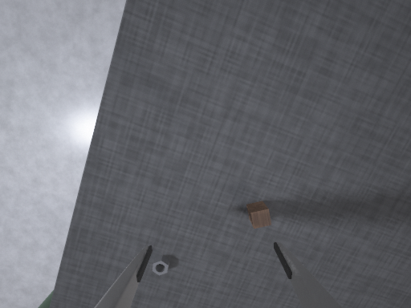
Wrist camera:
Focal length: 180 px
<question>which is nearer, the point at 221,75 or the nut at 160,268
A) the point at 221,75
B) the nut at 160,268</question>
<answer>A)</answer>
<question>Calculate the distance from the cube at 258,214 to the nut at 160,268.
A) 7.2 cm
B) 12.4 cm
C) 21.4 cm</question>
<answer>B)</answer>
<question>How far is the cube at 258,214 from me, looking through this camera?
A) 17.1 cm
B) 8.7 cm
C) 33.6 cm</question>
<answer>A)</answer>
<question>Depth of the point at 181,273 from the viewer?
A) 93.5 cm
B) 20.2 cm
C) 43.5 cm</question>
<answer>B)</answer>
